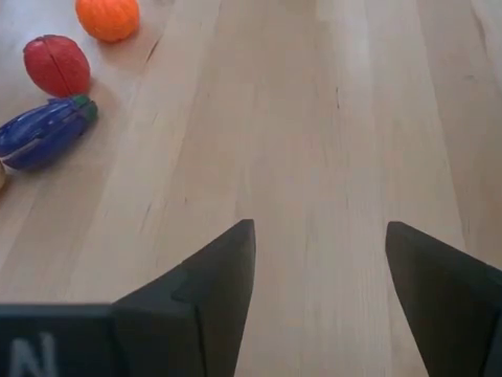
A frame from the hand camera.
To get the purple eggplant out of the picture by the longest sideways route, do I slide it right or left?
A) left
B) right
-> B) right
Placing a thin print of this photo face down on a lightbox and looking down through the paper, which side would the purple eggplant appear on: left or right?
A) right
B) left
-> A) right
